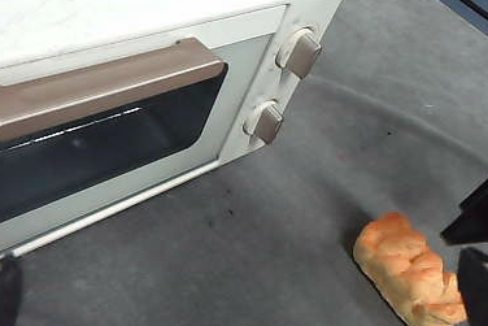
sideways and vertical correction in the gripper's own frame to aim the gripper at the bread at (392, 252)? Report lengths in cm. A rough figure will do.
The gripper should go 12 centimeters right and 20 centimeters down.
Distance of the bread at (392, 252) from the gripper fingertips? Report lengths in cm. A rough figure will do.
I estimate 39 centimeters.
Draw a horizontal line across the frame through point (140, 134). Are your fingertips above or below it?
The fingertips appear below point (140, 134) in the frame.
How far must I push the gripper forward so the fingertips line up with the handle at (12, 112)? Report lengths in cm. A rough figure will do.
It's 14 centimeters.
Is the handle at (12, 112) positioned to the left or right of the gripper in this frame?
Left for the handle at (12, 112).
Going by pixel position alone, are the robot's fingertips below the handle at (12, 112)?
Yes.
